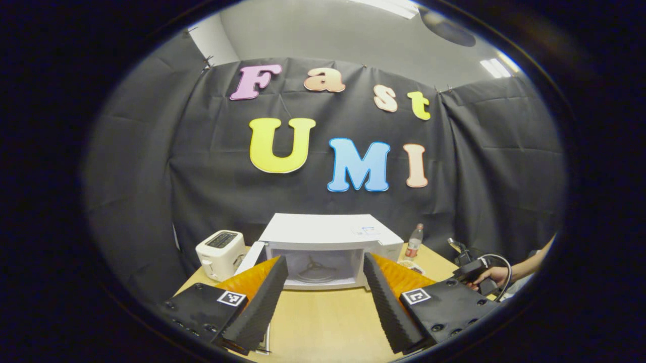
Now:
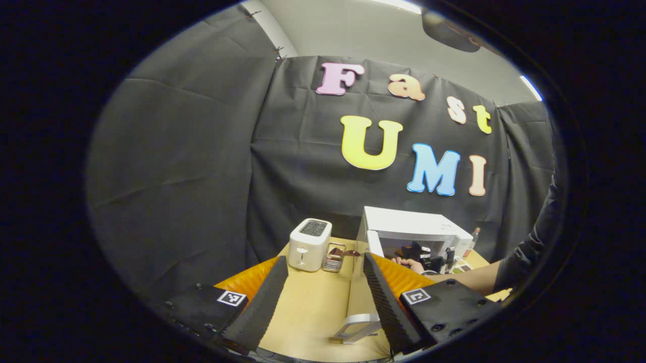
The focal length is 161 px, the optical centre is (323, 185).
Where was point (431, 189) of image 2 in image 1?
[357, 187]
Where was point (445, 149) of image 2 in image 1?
[370, 141]
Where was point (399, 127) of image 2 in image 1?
[312, 123]
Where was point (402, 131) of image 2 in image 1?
[316, 127]
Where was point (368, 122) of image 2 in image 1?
[277, 122]
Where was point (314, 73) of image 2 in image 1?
[231, 79]
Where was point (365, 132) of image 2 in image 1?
[274, 134]
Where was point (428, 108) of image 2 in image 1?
[349, 100]
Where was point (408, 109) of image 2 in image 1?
[325, 103]
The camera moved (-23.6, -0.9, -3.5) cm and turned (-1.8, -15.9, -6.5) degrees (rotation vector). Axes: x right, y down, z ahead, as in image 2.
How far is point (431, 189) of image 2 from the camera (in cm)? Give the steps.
Match in image 1: (357, 187)
Lens distortion: too large to triangulate
Estimated depth ≈ 82.6 cm
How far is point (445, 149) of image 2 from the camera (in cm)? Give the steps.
Match in image 1: (370, 141)
Lens distortion: too large to triangulate
Estimated depth ≈ 79.2 cm
